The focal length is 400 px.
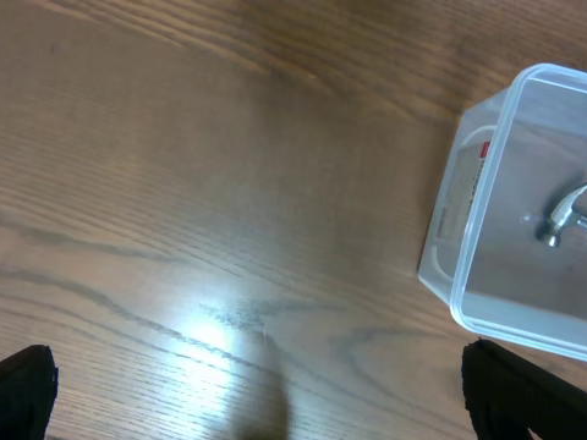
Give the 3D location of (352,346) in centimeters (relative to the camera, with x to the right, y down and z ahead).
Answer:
(5.5, 11.8, 37.3)

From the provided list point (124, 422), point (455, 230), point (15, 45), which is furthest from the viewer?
point (124, 422)

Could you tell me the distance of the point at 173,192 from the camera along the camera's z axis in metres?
0.35

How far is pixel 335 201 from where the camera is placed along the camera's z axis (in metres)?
0.36

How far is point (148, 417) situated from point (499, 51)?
46.3cm

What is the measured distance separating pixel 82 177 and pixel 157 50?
0.13 m

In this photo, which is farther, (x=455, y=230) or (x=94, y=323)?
(x=94, y=323)

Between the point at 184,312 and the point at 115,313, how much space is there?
0.206 ft

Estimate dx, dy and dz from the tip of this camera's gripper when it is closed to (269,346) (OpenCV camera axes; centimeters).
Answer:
(-1.6, 8.3, 27.2)

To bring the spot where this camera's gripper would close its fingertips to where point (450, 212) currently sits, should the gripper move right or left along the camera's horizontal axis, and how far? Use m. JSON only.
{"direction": "right", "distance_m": 0.135}

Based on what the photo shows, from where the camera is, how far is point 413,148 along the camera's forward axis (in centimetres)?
36.2

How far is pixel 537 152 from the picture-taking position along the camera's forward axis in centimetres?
37.0

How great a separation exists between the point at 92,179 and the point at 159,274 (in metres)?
0.10

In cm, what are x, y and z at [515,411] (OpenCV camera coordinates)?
(4.3, 3.7, 7.9)

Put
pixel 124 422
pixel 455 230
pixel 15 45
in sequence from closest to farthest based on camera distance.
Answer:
pixel 455 230 < pixel 15 45 < pixel 124 422

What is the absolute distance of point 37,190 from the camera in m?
0.34

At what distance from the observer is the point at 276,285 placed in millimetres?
363

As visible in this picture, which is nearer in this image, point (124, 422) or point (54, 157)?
point (54, 157)

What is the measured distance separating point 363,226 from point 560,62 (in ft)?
0.75

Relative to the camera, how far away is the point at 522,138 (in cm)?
36.8

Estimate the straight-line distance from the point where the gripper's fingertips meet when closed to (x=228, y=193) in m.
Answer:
0.27

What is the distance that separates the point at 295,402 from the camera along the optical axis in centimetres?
37.3

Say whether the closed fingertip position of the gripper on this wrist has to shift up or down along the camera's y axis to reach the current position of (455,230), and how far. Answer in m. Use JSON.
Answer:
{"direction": "up", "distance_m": 0.026}

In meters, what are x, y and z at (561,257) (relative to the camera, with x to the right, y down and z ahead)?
(0.248, 0.035, 0.379)

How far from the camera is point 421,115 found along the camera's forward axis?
0.36m

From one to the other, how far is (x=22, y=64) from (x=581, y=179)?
0.51 meters

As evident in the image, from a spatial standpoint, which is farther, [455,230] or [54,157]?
[54,157]
